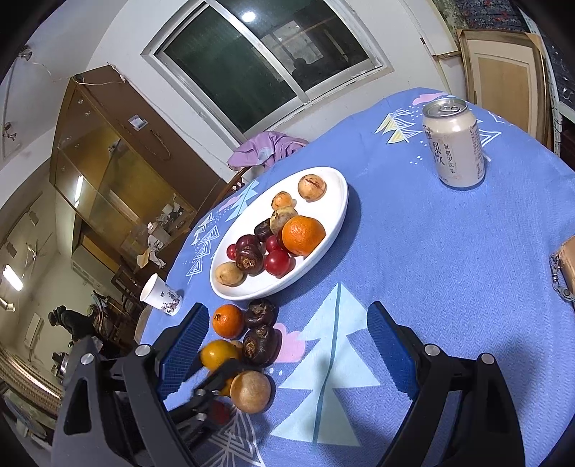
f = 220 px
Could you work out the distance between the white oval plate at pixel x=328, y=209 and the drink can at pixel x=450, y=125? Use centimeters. 20.1cm or so.
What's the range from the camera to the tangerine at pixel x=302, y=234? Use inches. Its depth is about 8.9in.
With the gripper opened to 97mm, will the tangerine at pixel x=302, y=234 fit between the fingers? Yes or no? Yes
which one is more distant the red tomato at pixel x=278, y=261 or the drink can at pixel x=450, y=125 The red tomato is further.
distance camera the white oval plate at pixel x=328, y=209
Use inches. It's 12.1in away.
